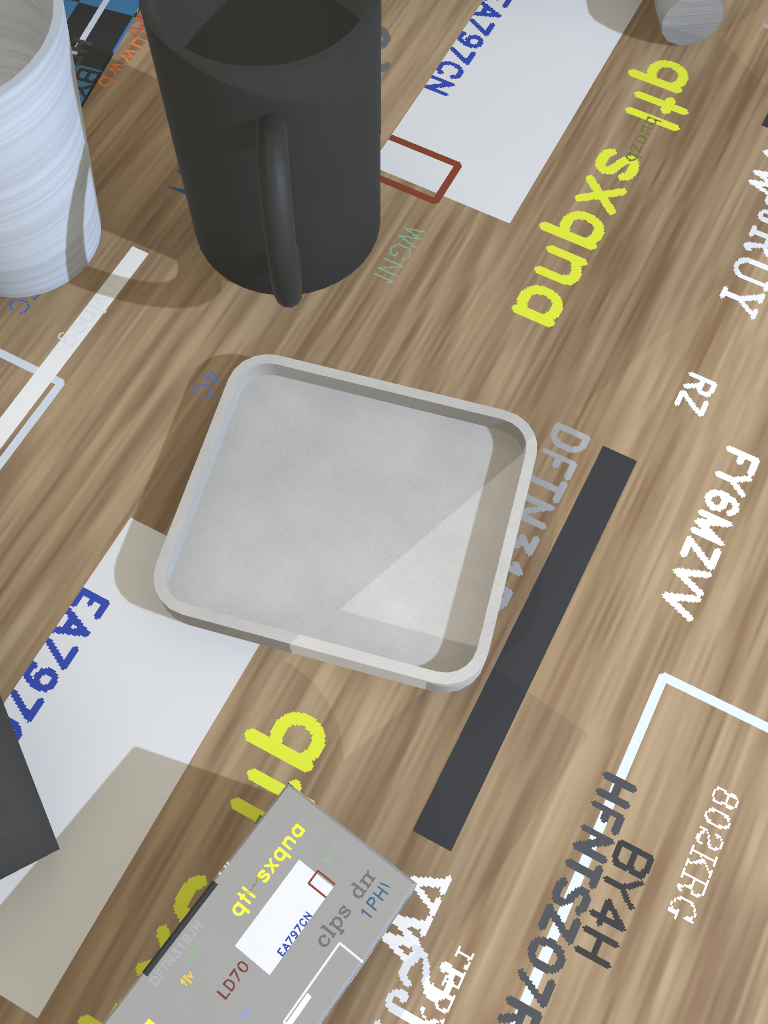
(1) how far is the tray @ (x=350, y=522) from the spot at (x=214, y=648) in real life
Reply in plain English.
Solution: Roughly 65 mm in a straight line.
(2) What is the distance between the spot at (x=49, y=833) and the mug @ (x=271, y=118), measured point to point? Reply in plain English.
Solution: Approximately 235 mm.
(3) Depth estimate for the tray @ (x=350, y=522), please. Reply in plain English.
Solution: It's 374 mm away.
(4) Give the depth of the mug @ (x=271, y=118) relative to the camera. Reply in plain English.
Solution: The camera is 327 mm from the mug @ (x=271, y=118).
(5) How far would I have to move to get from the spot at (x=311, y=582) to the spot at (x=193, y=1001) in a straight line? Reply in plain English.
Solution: Straight line: 139 mm.
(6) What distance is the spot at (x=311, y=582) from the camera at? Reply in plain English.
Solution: The camera is 364 mm from the spot at (x=311, y=582).
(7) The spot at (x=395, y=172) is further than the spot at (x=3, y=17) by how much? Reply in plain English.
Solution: Just about 71 mm.
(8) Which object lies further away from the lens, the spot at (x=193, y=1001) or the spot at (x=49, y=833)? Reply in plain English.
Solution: The spot at (x=49, y=833) is more distant.
